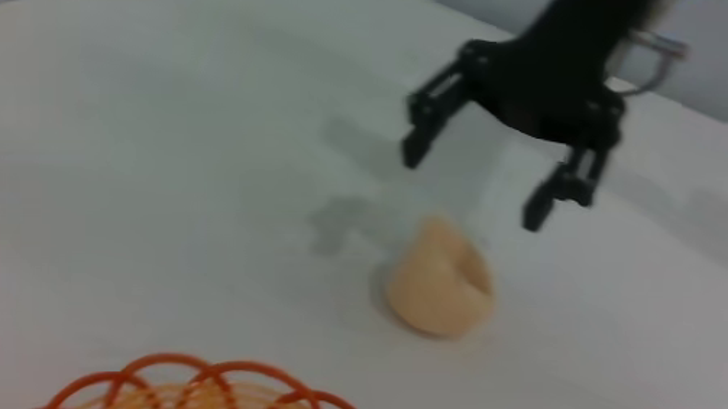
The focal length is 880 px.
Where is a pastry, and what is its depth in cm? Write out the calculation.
Pixel: (439, 279)
Endpoints: (405, 250), (480, 324)
Size in pixels = sqrt((480 - 405)^2 + (324 - 250)^2) = 105 px
Real size: about 5.0 cm
Distance = focal length * real size / size in pixels = 880 * 5.0 / 105 = 41.9 cm
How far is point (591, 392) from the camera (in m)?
0.43
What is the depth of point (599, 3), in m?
0.42
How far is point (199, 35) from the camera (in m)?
0.65
